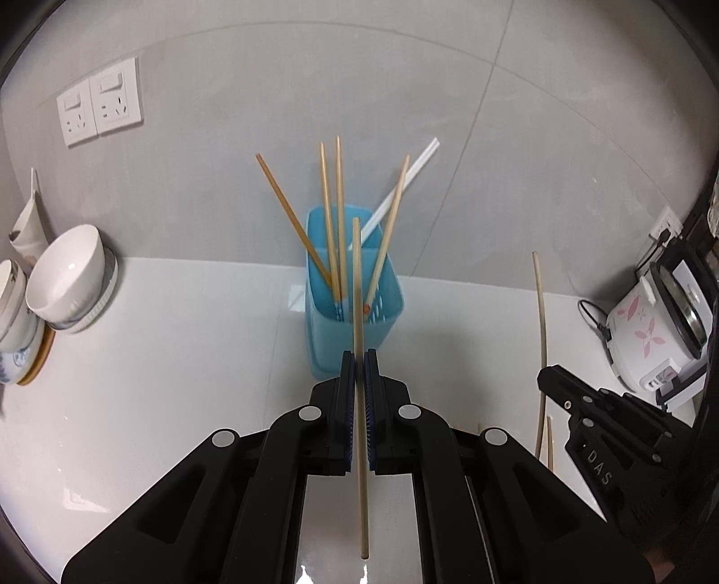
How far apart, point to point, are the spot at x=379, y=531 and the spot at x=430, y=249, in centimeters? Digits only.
37.2

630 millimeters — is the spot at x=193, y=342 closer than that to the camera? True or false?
true

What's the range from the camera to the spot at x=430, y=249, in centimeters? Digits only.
39.0

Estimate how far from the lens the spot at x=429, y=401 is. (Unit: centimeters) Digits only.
31.7

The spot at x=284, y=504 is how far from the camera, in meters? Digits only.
0.046

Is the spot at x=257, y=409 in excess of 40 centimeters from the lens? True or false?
false

